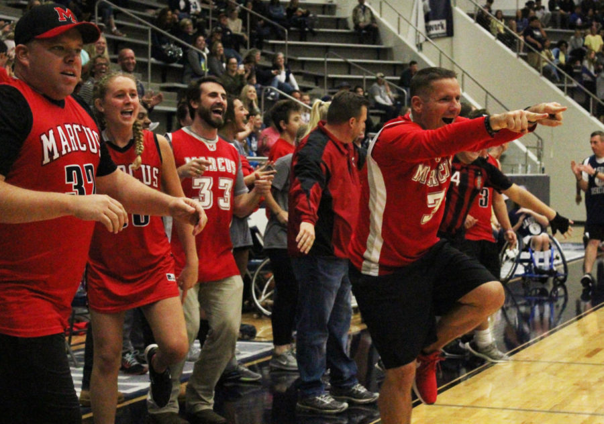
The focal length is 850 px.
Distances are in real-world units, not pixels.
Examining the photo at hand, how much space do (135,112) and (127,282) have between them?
903mm

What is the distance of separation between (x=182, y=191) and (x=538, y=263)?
24.2 ft

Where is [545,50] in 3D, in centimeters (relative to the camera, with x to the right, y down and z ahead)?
(652, -432, 2281)

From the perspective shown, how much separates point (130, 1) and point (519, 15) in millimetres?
12490

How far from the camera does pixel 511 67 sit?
72.7 ft

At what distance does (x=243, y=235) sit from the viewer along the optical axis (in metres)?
6.70

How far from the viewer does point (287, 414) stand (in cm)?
520

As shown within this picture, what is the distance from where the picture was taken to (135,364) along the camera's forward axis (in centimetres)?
619

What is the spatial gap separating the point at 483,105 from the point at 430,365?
17985 millimetres

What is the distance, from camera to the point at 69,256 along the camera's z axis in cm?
312

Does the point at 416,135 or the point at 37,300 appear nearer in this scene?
the point at 37,300

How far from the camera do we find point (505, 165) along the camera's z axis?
18.8 m

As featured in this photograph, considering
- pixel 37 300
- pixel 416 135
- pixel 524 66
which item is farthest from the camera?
pixel 524 66

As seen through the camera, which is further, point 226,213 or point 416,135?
point 226,213

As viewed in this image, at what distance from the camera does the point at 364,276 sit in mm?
4250

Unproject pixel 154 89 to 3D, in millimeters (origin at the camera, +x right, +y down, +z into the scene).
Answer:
(-2377, -1968, 13703)

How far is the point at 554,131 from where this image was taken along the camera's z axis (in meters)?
21.5

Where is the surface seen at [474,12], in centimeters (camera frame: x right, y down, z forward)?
(469, -544, 2323)

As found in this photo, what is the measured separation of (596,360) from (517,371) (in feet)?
2.56

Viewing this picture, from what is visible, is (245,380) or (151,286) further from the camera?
(245,380)

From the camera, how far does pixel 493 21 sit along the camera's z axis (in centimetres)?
2245

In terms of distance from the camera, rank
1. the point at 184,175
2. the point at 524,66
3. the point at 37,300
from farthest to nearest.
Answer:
1. the point at 524,66
2. the point at 184,175
3. the point at 37,300

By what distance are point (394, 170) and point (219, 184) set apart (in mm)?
1479
